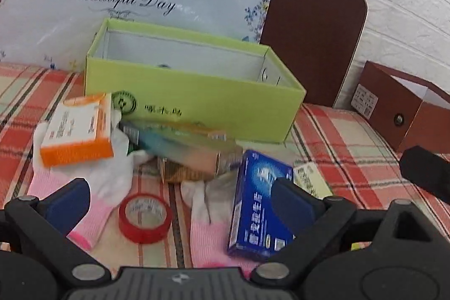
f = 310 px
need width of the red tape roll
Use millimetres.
46
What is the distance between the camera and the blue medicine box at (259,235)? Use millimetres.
236
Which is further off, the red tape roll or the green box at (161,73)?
green box
